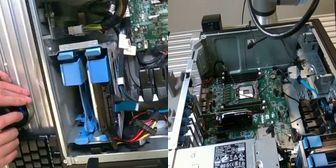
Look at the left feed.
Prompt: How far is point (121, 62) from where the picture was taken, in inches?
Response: 11.9 in

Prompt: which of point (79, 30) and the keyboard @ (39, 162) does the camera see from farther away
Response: The keyboard @ (39, 162)

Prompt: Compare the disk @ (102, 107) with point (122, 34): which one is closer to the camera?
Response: The disk @ (102, 107)

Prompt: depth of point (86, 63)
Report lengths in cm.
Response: 26.5 cm

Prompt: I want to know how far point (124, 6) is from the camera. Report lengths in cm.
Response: 28.1 cm

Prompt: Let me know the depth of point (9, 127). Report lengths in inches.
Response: 16.5 in

